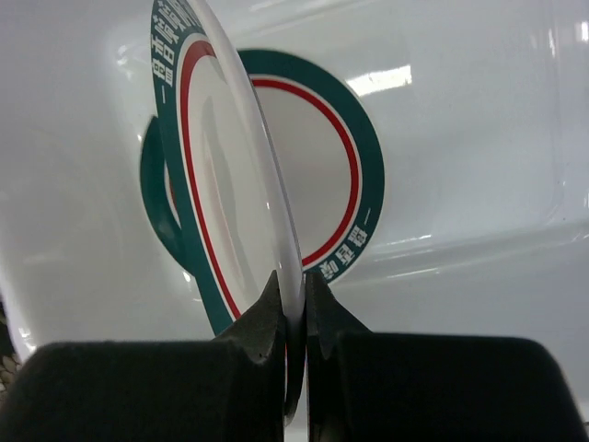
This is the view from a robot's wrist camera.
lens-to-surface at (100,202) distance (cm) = 29.9
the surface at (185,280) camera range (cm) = 33.8
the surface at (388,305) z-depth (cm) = 32.5
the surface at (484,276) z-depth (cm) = 30.7
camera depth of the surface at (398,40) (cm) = 27.2
